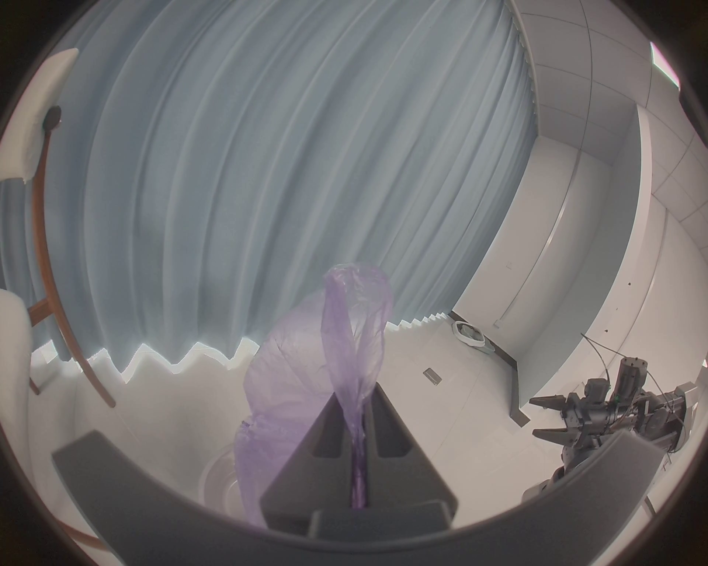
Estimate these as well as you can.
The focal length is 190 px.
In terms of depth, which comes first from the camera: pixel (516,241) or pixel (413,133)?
pixel (413,133)

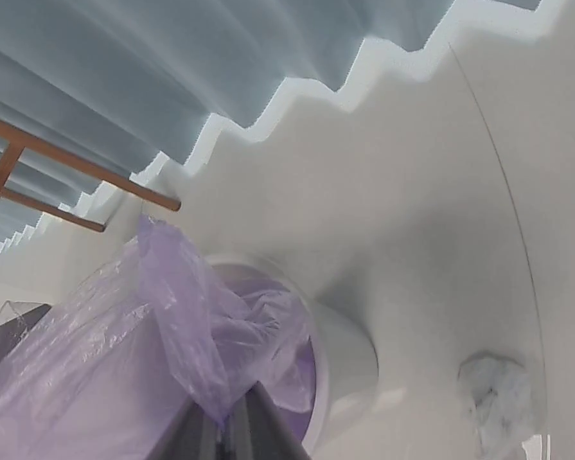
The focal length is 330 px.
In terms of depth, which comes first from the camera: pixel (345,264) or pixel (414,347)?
pixel (414,347)

